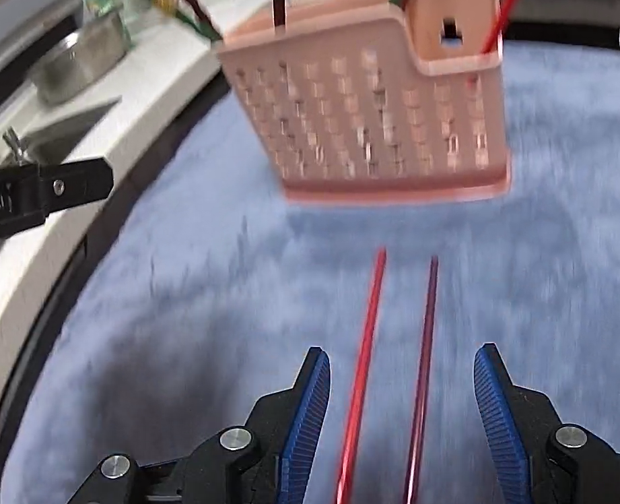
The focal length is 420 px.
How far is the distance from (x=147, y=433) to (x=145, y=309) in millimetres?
107

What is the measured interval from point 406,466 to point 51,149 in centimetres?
81.3

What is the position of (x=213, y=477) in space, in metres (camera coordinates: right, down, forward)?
(-0.020, 0.041, 0.069)

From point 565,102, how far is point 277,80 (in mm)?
256

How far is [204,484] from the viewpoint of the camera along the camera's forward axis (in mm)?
68

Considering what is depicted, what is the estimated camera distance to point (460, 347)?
0.695ft

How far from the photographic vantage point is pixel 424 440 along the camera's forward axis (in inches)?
7.43

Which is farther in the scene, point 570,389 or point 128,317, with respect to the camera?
point 128,317

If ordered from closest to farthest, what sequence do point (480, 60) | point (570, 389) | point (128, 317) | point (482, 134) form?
point (570, 389)
point (480, 60)
point (482, 134)
point (128, 317)

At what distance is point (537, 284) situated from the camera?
21.4cm

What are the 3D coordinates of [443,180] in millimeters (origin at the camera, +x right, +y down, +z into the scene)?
(92, -51, 278)

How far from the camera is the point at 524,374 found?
7.35 inches

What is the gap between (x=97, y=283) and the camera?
0.383 meters

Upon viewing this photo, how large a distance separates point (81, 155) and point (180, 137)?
145 millimetres

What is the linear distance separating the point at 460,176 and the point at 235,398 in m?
0.209

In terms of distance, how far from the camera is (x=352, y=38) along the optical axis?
0.214 meters

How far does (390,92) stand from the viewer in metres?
0.236

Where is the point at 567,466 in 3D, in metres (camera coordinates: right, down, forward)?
(0.046, 0.041, 0.060)

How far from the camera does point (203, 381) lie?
26.0 cm

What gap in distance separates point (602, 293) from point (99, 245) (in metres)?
0.492

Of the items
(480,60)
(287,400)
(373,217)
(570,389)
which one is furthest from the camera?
(373,217)

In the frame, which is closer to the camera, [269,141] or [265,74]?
[265,74]

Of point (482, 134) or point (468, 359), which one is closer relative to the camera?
point (468, 359)
